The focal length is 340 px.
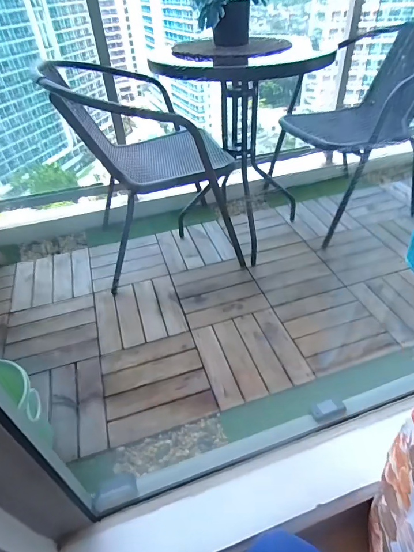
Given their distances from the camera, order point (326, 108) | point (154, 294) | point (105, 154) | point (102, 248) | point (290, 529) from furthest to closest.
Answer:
point (326, 108) → point (102, 248) → point (154, 294) → point (105, 154) → point (290, 529)

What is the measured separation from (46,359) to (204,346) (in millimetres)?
474

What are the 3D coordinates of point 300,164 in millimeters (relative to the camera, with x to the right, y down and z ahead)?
(511, -608, 1861)

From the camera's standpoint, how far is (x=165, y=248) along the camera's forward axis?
1391 millimetres

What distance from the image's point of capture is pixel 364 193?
1673 mm

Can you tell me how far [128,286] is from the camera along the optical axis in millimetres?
1240

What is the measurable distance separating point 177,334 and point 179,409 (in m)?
0.253

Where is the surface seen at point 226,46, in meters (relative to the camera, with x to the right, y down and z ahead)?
(0.062, -0.715, 1.063)

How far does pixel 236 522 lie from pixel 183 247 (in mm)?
971

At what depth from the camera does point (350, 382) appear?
897 millimetres

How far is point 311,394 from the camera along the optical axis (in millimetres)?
910

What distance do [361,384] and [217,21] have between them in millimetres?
1053

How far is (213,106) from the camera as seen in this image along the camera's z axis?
142.5 cm

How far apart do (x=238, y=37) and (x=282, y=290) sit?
828 mm

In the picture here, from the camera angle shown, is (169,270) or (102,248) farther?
(102,248)

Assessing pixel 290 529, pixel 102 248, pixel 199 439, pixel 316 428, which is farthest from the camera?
pixel 102 248

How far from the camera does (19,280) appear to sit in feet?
4.152

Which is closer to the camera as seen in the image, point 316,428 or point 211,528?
point 211,528

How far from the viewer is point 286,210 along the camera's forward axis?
1.560m

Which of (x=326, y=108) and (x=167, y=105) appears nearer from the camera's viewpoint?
(x=167, y=105)

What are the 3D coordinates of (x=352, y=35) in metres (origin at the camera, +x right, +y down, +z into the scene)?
(0.573, -0.952, 1.350)

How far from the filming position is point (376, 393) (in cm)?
76.4

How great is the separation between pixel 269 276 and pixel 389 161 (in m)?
0.983
